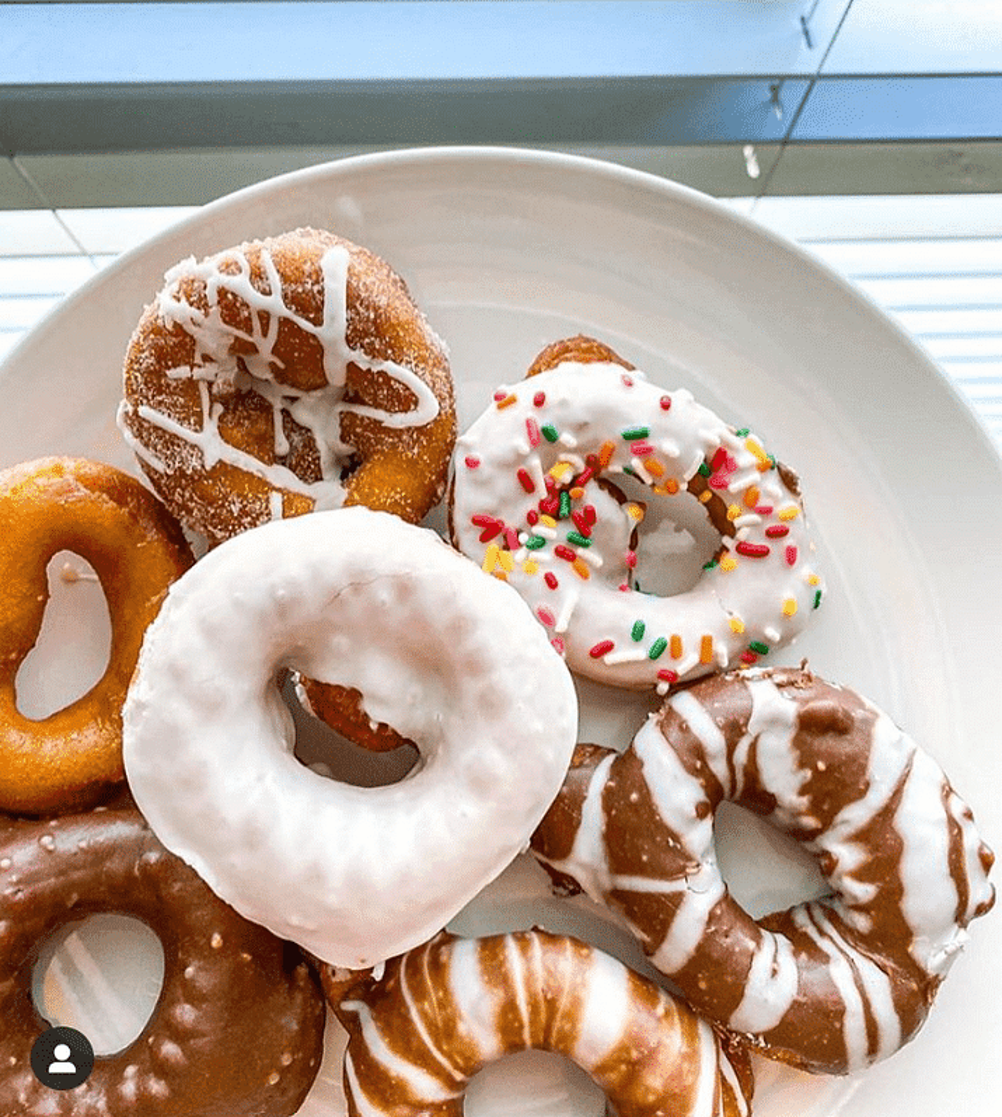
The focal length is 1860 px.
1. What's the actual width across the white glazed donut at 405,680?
8.5 cm
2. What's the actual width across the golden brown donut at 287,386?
7.2 cm
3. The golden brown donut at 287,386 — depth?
41.4 cm
